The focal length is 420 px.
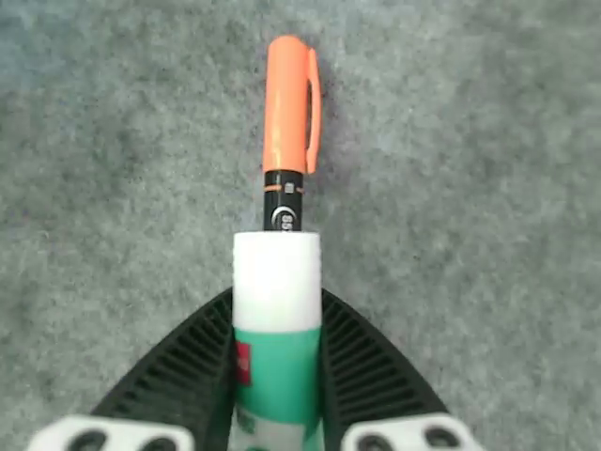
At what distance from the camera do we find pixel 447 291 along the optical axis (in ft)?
0.481

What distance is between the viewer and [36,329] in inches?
5.63

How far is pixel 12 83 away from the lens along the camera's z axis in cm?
13.5

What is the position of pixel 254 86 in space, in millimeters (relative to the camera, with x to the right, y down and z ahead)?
(-18, -45, 137)

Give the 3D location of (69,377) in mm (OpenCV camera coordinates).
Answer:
(-82, 52, 145)

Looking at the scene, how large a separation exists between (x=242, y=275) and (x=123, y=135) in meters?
0.066

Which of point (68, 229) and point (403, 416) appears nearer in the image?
point (403, 416)

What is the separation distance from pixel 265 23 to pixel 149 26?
0.036 m

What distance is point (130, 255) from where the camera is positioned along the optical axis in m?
0.141

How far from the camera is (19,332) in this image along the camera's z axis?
0.143 metres

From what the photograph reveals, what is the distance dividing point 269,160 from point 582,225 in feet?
0.361

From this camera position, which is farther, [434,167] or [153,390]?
[434,167]

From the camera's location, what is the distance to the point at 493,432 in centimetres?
15.3

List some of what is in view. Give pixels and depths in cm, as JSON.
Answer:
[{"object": "orange-capped marker", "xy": [291, 113], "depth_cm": 12.0}, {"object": "green glue stick", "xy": [277, 357], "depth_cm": 10.2}]

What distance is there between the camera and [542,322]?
0.149 meters

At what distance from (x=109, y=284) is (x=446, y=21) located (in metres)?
0.140

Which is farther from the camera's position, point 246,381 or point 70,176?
point 70,176

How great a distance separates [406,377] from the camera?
0.092 m
